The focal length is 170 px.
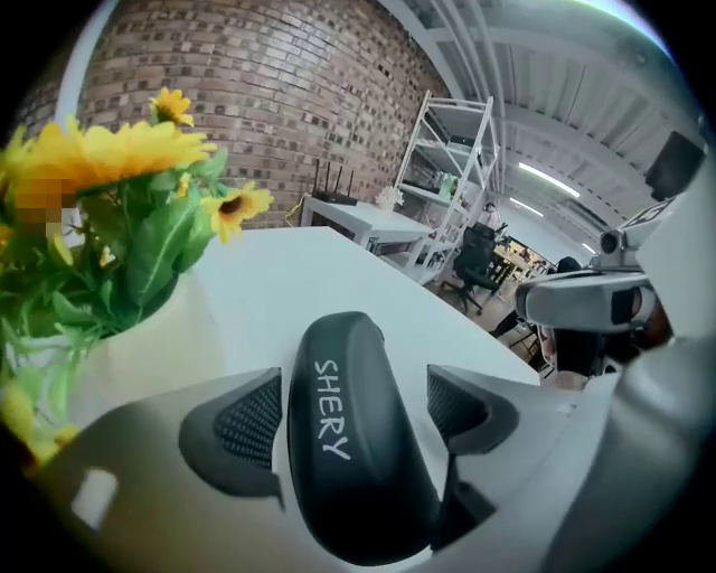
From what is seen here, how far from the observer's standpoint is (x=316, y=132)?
780mm

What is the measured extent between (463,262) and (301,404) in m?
2.08

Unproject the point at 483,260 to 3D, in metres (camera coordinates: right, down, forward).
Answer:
(1.508, -0.306, 1.732)

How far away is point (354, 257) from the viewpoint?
1.156ft

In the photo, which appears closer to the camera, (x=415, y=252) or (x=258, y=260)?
(x=258, y=260)

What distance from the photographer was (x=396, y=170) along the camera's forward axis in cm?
141.2

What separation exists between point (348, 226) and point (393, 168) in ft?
3.48

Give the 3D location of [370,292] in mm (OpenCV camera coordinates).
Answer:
(21, 11, 265)

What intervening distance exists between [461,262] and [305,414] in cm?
206.6

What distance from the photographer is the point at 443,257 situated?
211.5 cm

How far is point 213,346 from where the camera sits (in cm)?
12.0

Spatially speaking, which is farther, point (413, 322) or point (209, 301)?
point (413, 322)

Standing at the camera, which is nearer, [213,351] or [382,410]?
[382,410]

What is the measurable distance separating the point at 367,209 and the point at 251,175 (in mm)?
716

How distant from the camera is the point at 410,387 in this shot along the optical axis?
0.483 feet

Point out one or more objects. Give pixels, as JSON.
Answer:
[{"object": "case", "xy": [352, 437]}]

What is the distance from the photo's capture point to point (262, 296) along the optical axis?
0.628 ft

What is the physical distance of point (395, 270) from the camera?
357 millimetres
